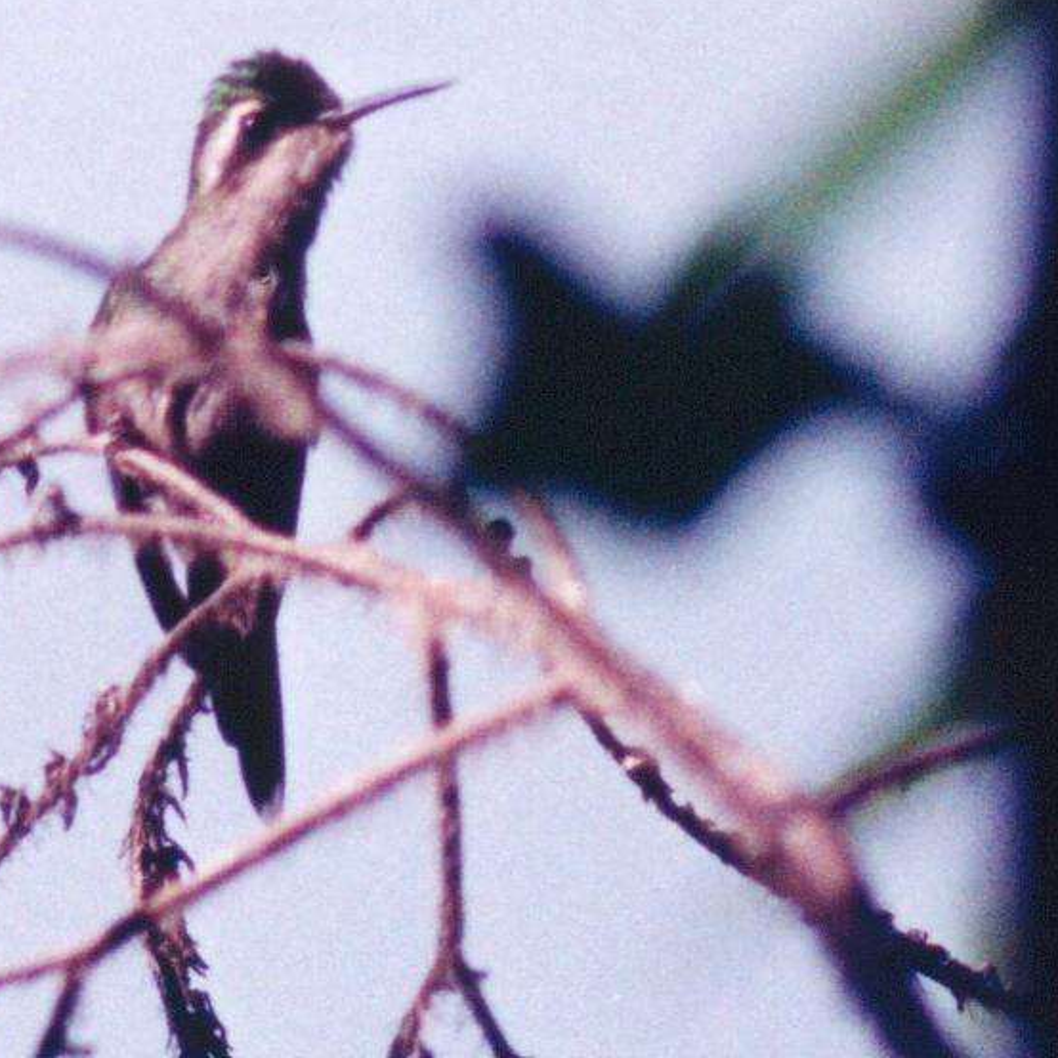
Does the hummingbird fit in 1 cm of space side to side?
No.
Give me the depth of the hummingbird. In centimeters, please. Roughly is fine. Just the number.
39
